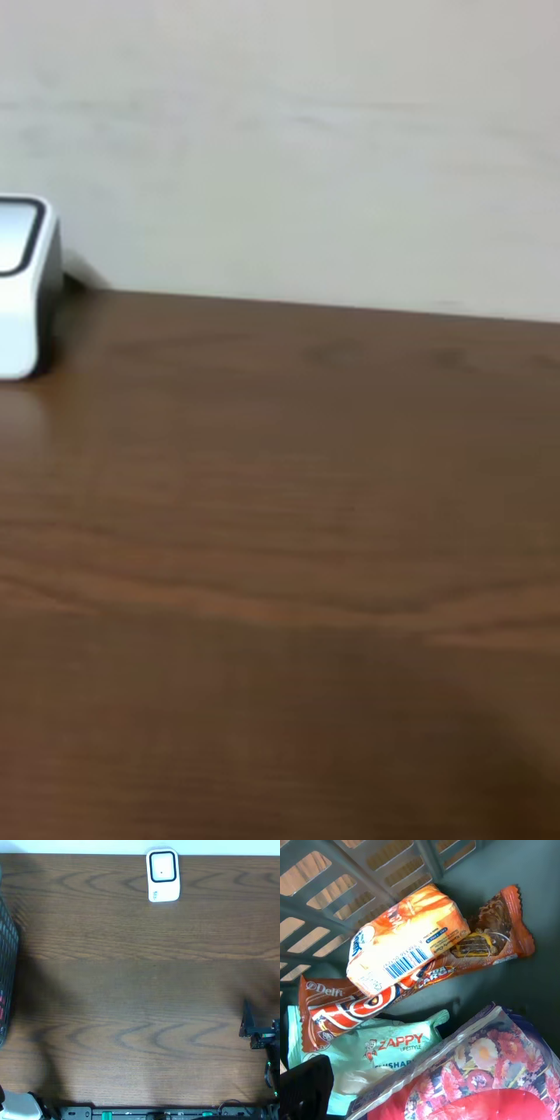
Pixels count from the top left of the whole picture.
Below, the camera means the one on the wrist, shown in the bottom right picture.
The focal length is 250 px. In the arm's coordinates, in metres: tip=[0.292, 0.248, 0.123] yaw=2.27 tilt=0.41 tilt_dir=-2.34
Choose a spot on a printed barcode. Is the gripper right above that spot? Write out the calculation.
Printed barcode: pixel (401, 963)
Spot straight below the gripper: (453, 1041)
Offset right in the image ≈ -0.033 m
Offset up in the image ≈ 0.041 m
Image right, in the arm's axes = (cos(yaw), sin(yaw)) = (cos(2.27), sin(2.27)) = (-0.644, 0.765)
Image up, in the arm's axes = (-sin(yaw), cos(yaw)) = (-0.765, -0.644)
Move = offset right * image right + offset up * image up = -0.033 * (-0.644, 0.765) + 0.041 * (-0.765, -0.644) = (-0.010, -0.052) m
New position = tip + move = (0.292, 0.248) + (-0.010, -0.052) = (0.282, 0.196) m
Distance to move = sqrt((-0.010)^2 + (-0.052)^2) = 0.053 m
Lined up (within 0.02 m)? 0.053 >= 0.02, so no
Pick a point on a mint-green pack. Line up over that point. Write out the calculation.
Mint-green pack: pixel (386, 1054)
Spot straight below the gripper: (453, 1041)
Offset right in the image ≈ -0.048 m
Offset up in the image ≈ -0.020 m
Image right, in the arm's axes = (cos(yaw), sin(yaw)) = (cos(2.27), sin(2.27)) = (-0.644, 0.765)
Image up, in the arm's axes = (-sin(yaw), cos(yaw)) = (-0.765, -0.644)
Move = offset right * image right + offset up * image up = -0.048 * (-0.644, 0.765) + (-0.020) * (-0.765, -0.644) = (0.046, -0.024) m
New position = tip + move = (0.292, 0.248) + (0.046, -0.024) = (0.338, 0.224) m
Distance to move = sqrt(0.046^2 + (-0.024)^2) = 0.052 m
Lined up before the move (within 0.02 m)? 0.052 >= 0.02, so no
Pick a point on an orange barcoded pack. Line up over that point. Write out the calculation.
Orange barcoded pack: pixel (408, 938)
Spot straight below the gripper: (453, 1041)
Offset right in the image ≈ -0.028 m
Offset up in the image ≈ 0.056 m
Image right, in the arm's axes = (cos(yaw), sin(yaw)) = (cos(2.27), sin(2.27)) = (-0.644, 0.765)
Image up, in the arm's axes = (-sin(yaw), cos(yaw)) = (-0.765, -0.644)
Move = offset right * image right + offset up * image up = -0.028 * (-0.644, 0.765) + 0.056 * (-0.765, -0.644) = (-0.025, -0.057) m
New position = tip + move = (0.292, 0.248) + (-0.025, -0.057) = (0.267, 0.191) m
Distance to move = sqrt((-0.025)^2 + (-0.057)^2) = 0.062 m
Lined up before the move (within 0.02 m)? 0.062 >= 0.02, so no
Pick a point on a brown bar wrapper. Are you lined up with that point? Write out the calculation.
Brown bar wrapper: pixel (330, 1008)
Spot straight below the gripper: (453, 1041)
Offset right in the image ≈ -0.079 m
Offset up in the image ≈ 0.013 m
Image right, in the arm's axes = (cos(yaw), sin(yaw)) = (cos(2.27), sin(2.27)) = (-0.644, 0.765)
Image up, in the arm's axes = (-sin(yaw), cos(yaw)) = (-0.765, -0.644)
Move = offset right * image right + offset up * image up = -0.079 * (-0.644, 0.765) + 0.013 * (-0.765, -0.644) = (0.041, -0.069) m
New position = tip + move = (0.292, 0.248) + (0.041, -0.069) = (0.333, 0.179) m
Distance to move = sqrt(0.041^2 + (-0.069)^2) = 0.080 m
Lined up (within 0.02 m)? 0.080 >= 0.02, so no
